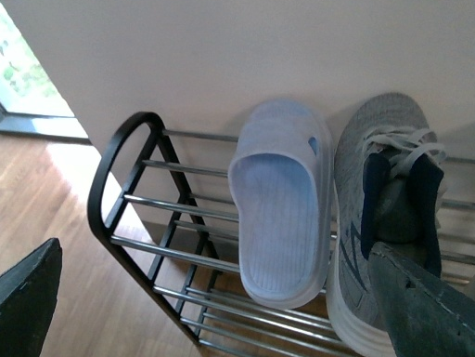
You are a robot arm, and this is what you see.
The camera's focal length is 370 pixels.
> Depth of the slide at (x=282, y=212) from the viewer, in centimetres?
37.4 centimetres
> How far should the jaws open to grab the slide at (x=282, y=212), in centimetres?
9.5 centimetres
